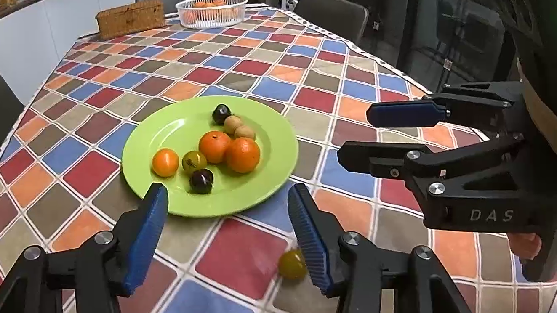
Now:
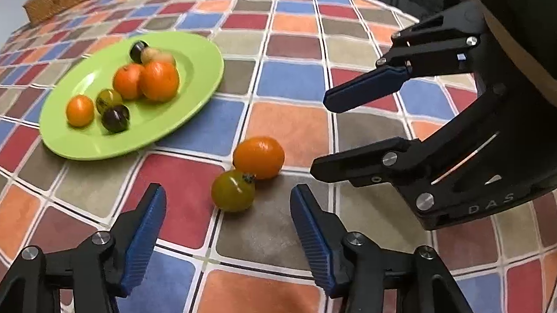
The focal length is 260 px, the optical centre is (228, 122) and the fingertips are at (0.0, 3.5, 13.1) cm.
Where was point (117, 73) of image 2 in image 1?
[204, 136]
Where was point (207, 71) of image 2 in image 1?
[283, 153]
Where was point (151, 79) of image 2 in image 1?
[237, 154]
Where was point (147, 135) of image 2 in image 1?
[229, 205]
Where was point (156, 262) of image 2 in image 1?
[225, 306]
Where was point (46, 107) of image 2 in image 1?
[127, 145]
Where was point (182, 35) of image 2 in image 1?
[260, 106]
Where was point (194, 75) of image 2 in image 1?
[271, 154]
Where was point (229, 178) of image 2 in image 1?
[294, 254]
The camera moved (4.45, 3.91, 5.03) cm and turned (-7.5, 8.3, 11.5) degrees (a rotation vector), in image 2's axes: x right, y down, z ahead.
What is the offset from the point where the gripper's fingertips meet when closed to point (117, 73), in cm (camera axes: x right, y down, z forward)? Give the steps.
In image 1: (204, 136)
Lens distortion: too large to triangulate
Depth ≈ 24.6 cm
Right of the camera ≈ -11.4 cm
Down from the camera ≈ -5.1 cm
Offset = (right, down, depth) − fingertips = (-11.4, -5.1, 24.6) − (0.0, 3.5, 13.1) = (-11.4, -8.6, 11.5) cm
If I closed now, would that point be between the fingertips? no
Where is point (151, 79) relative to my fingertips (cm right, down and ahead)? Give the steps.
In image 1: (237, 154)
Lens distortion: too large to triangulate
Depth ≈ 22.8 cm
Right of the camera ≈ -7.0 cm
Down from the camera ≈ -3.9 cm
Offset = (right, down, depth) − fingertips = (-7.0, -3.9, 22.8) − (0.0, 3.5, 13.1) = (-7.0, -7.4, 9.7) cm
If I closed now, would that point be between the fingertips? no
